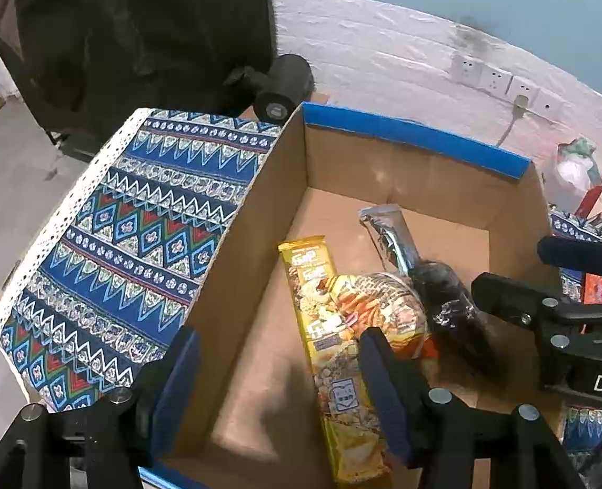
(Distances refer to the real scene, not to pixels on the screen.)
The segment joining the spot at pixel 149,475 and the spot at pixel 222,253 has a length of 134 mm.
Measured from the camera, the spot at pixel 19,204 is 854 mm away.
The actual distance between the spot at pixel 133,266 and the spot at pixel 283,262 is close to 168 mm.
